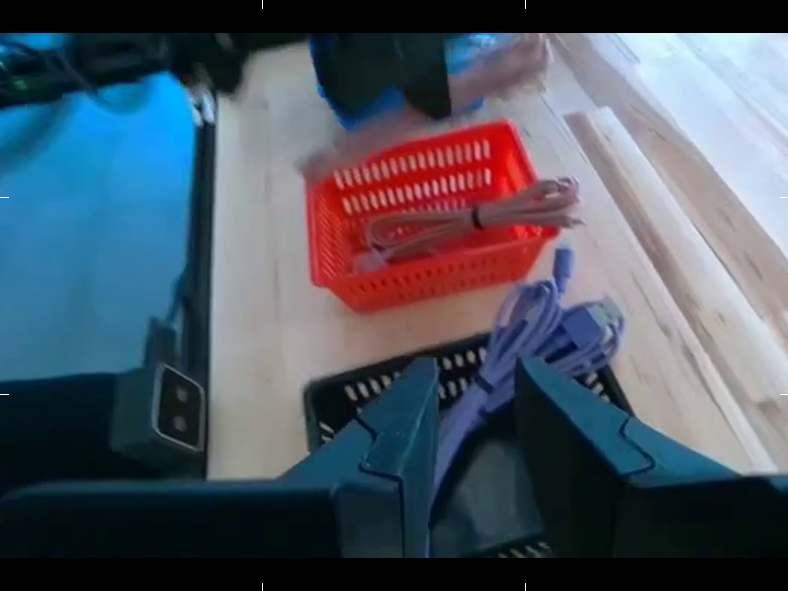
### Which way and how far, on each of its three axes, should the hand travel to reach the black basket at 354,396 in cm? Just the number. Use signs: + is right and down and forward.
[-5.6, +9.0, +13.1]

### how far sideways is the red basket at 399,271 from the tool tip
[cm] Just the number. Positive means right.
-3.4

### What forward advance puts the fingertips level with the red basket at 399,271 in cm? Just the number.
18.2

